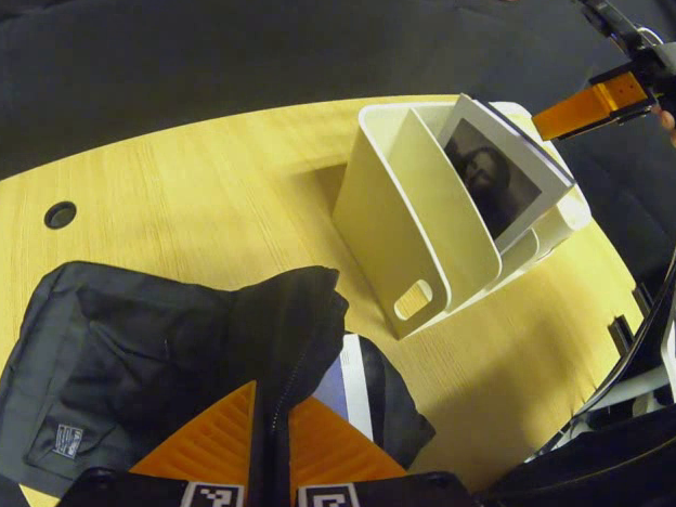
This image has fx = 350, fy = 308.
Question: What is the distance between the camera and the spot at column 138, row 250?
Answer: 42.2cm

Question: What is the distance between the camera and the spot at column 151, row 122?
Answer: 50.0cm

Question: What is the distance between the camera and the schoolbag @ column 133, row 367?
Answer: 30.1cm

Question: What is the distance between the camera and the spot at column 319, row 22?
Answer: 44.2cm

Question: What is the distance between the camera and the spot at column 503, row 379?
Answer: 45.3cm

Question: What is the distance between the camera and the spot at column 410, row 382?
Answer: 41.9cm

